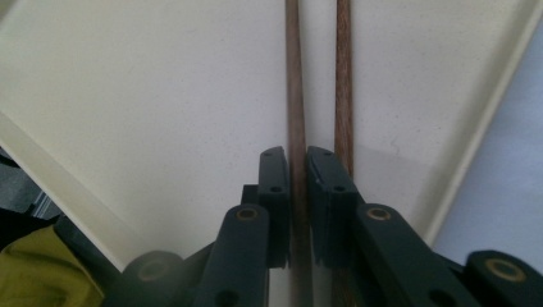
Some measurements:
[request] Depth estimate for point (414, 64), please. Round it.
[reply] 0.11 m.
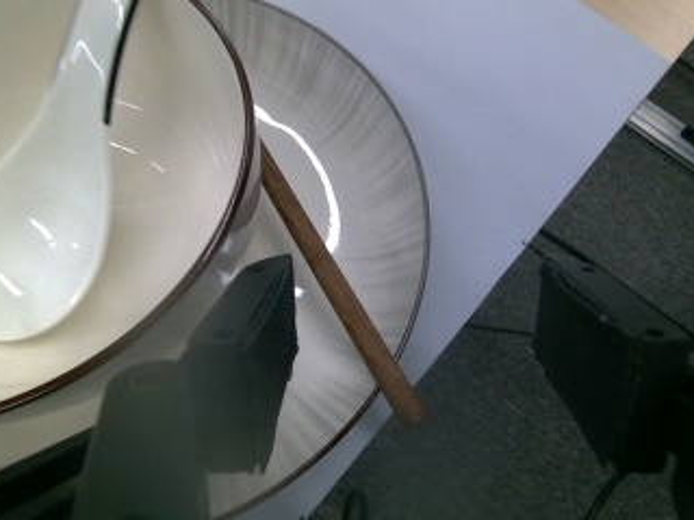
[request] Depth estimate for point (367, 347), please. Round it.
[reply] 0.13 m.
